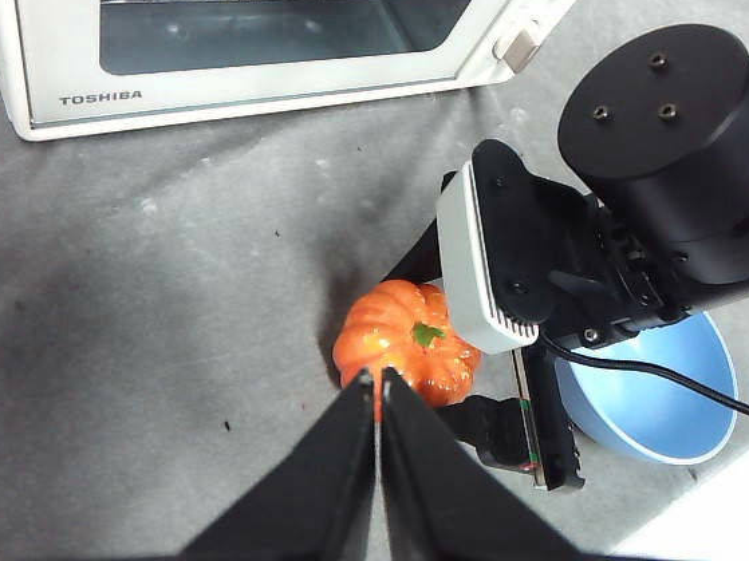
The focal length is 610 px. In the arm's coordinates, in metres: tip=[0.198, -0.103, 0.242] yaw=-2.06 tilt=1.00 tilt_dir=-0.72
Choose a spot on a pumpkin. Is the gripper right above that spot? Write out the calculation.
Pumpkin: at (395, 338)
Spot straight below the gripper: (231, 546)
Gap right in the picture ~ 0.063 m
Gap up in the picture ~ 0.090 m
Picture right, in the arm's axes = (cos(yaw), sin(yaw)) = (cos(-2.06), sin(-2.06)) = (-0.470, -0.883)
Picture up, in the arm's axes = (-sin(yaw), cos(yaw)) = (0.883, -0.470)
Move = gap right * picture right + gap up * picture up = 0.063 * (-0.470, -0.883) + 0.090 * (0.883, -0.470) = (0.050, -0.098) m
Goal = tip + move = (0.198, -0.103) + (0.050, -0.098) = (0.248, -0.201) m
Length of the move = sqrt(0.050**2 + (-0.098)**2) = 0.110 m
Lined up (within 0.02 m)? 0.110 >= 0.02, so no
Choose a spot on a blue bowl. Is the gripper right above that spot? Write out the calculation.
Blue bowl: at (663, 392)
Spot straight below the gripper: (231, 546)
Gap right in the picture ~ 0.282 m
Gap up in the picture ~ 0.105 m
Picture right, in the arm's axes = (cos(yaw), sin(yaw)) = (cos(-2.06), sin(-2.06)) = (-0.470, -0.883)
Picture up, in the arm's axes = (-sin(yaw), cos(yaw)) = (0.883, -0.470)
Move = gap right * picture right + gap up * picture up = 0.282 * (-0.470, -0.883) + 0.105 * (0.883, -0.470) = (-0.040, -0.298) m
Goal = tip + move = (0.198, -0.103) + (-0.040, -0.298) = (0.158, -0.401) m
Length of the move = sqrt((-0.040)**2 + (-0.298)**2) = 0.301 m
Lined up (within 0.02 m)? 0.301 >= 0.02, so no
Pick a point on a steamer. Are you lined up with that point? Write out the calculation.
Steamer: at (209, 97)
Spot straight below the gripper: (231, 546)
Gap right in the picture ~ -0.051 m
Gap up in the picture ~ 0.230 m
Picture right, in the arm's axes = (cos(yaw), sin(yaw)) = (cos(-2.06), sin(-2.06)) = (-0.470, -0.883)
Picture up, in the arm's axes = (-sin(yaw), cos(yaw)) = (0.883, -0.470)
Move = gap right * picture right + gap up * picture up = -0.051 * (-0.470, -0.883) + 0.230 * (0.883, -0.470) = (0.227, -0.063) m
Goal = tip + move = (0.198, -0.103) + (0.227, -0.063) = (0.425, -0.166) m
Length of the move = sqrt(0.227**2 + (-0.063)**2) = 0.236 m
Lined up (within 0.02 m)? 0.236 >= 0.02, so no
